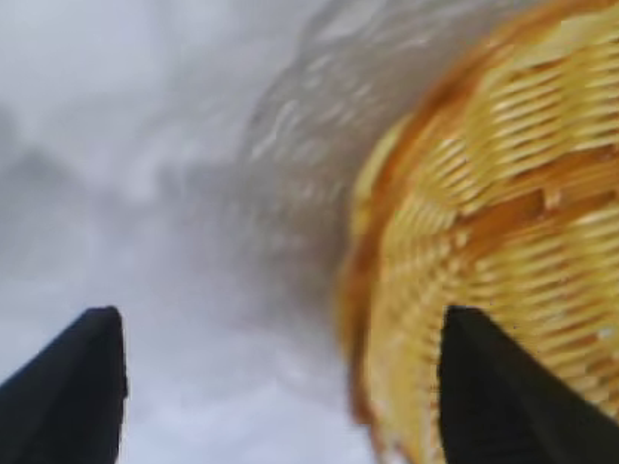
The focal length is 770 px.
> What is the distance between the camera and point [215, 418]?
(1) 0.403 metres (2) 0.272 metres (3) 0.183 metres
3
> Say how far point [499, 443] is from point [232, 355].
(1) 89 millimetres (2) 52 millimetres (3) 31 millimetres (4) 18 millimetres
1
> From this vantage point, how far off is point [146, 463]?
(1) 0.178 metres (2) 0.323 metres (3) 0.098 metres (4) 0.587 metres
1
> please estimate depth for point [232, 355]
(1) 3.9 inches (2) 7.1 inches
2
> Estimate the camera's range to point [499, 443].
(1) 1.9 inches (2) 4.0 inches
2
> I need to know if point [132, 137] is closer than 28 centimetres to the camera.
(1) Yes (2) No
1
